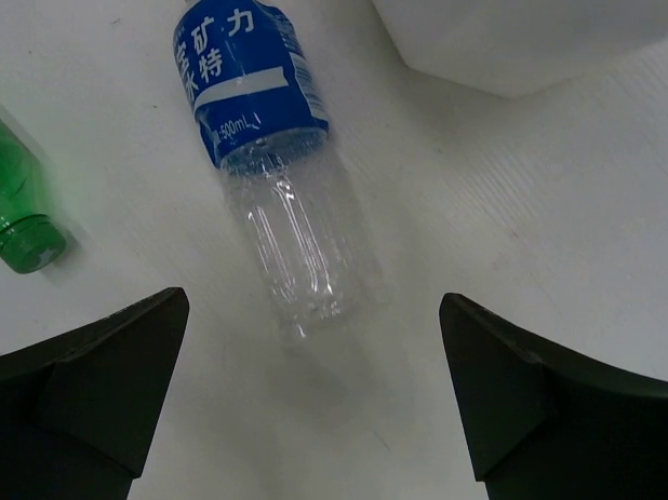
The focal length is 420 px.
Q1. Straight-line distance, pixel x=15, y=67 to the blue label at x=252, y=86, in cm? Use a full sentence.
A1. Pixel x=15, y=67 and the blue label at x=252, y=86 sit about 17.0 centimeters from each other.

Q2. what is distance between pixel x=476, y=235 and pixel x=305, y=189
[cm] Use a full sentence.
A2. Measured in 3D, the distance from pixel x=476, y=235 to pixel x=305, y=189 is 10.4 centimeters.

Q3. Pixel x=456, y=282 to pixel x=425, y=187, how far, in cm? Use a full sentence.
A3. A string stretched from pixel x=456, y=282 to pixel x=425, y=187 would measure 5.9 centimeters.

Q4. How do pixel x=476, y=235 and the blue label at x=252, y=86 compare, which is closer to the camera? Use a full sentence.
A4. Between pixel x=476, y=235 and the blue label at x=252, y=86, the one more in the foreground is the blue label at x=252, y=86.

Q5. Taking depth into account, what's the distance between pixel x=43, y=127 and pixel x=512, y=230, in cm? Use a full sentence.
A5. The estimated distance from pixel x=512, y=230 to pixel x=43, y=127 is 29.3 centimeters.

Q6. Say the depth of pixel x=456, y=282. [cm] Use a full sentence.
A6. The distance between the lens and pixel x=456, y=282 is 25.1 centimeters.

Q7. How far is pixel x=15, y=67 from me, looking through this camera, in cm? Use a full sentence.
A7. Measured from the camera, pixel x=15, y=67 is 26.0 centimeters away.

